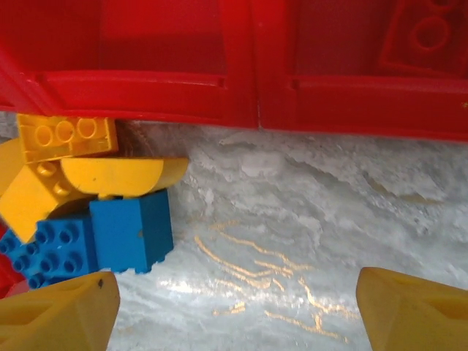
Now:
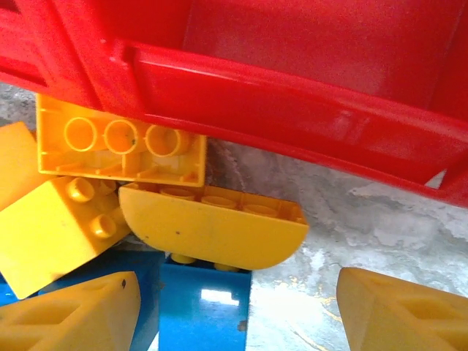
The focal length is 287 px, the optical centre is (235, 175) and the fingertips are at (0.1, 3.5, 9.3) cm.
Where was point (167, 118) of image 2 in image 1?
[76, 110]
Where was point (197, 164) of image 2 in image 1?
[106, 137]
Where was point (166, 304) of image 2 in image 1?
[96, 226]
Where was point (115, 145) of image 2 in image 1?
[63, 137]
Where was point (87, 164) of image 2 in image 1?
[50, 153]
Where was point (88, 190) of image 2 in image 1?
[51, 168]
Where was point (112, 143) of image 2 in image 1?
[61, 136]
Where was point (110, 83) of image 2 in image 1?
[34, 95]
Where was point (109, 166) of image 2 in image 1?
[62, 151]
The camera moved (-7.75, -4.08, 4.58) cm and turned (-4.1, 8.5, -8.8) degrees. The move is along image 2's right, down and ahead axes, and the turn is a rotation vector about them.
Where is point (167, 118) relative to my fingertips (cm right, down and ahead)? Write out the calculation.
Same point in image 1: (76, 110)
Lens distortion: small
Corrected for the turn = (76, 110) rotated by (4.1, -8.5, 8.8) degrees = (26, 50)
Shift in x = 26 - 167 = -141 px
Pixels from centre = 26 - 235 = -209 px
Depth = (focal length * move right - pixels from centre * move ahead) / shift = (287 * (-7.75) - (-209) * 4.58) / (-141) = (-2224.25 - (-957.22)) / (-141) = -1267.03 / (-141) = 9.0 cm
Right of the camera = (x - centre x) * depth / focal length = (167 - 235) * 9.0 / 287 = -2.1 cm
Down from the camera = (y - centre y) * depth / focal length = (118 - 175) * 9.0 / 287 = -1.8 cm
Offset = (right, down, depth) - fingertips = (-2.1, -1.8, 9.0) - (0.1, 3.5, 9.3) = (-2.2, -5.3, -0.3) cm
Is that point where the fingertips would close? no
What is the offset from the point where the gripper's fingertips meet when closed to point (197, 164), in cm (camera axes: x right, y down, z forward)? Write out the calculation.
Same point in image 1: (106, 137)
Lens distortion: small
Corrected for the turn = (106, 137) rotated by (4.1, -8.5, 8.8) degrees = (58, 87)
Shift in x = 58 - 197 = -139 px
Pixels from centre = 58 - 235 = -177 px
Depth = (focal length * move right - pixels from centre * move ahead) / shift = (287 * (-7.75) - (-177) * 4.58) / (-139) = (-2224.25 - (-810.66)) / (-139) = -1413.59 / (-139) = 10.2 cm
Right of the camera = (x - centre x) * depth / focal length = (197 - 235) * 10.2 / 287 = -1.4 cm
Down from the camera = (y - centre y) * depth / focal length = (164 - 175) * 10.2 / 287 = -0.4 cm
Offset = (right, down, depth) - fingertips = (-1.4, -0.4, 10.2) - (0.1, 3.5, 9.3) = (-1.5, -3.9, 0.9) cm
Is that point where the fingertips would close? no
